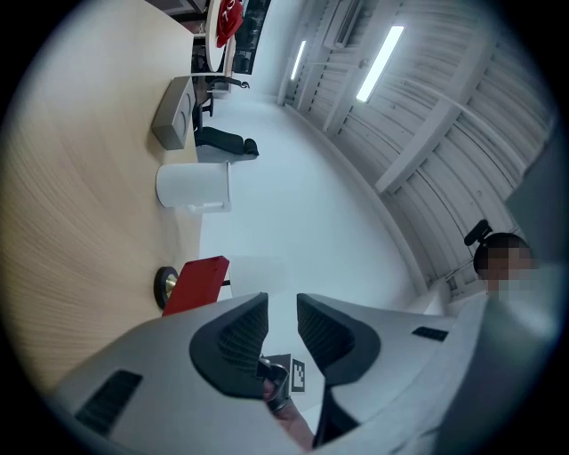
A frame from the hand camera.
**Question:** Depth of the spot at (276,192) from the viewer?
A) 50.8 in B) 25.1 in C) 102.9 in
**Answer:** A

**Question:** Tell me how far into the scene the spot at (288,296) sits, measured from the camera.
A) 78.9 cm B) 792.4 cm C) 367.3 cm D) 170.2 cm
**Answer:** A

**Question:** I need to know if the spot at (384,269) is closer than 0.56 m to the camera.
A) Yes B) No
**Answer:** B

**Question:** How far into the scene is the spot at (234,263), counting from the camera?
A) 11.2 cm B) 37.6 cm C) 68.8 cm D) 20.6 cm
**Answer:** B

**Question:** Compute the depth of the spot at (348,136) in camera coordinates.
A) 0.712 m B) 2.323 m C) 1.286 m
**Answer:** B

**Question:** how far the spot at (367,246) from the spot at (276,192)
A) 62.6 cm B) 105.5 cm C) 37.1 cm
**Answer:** B

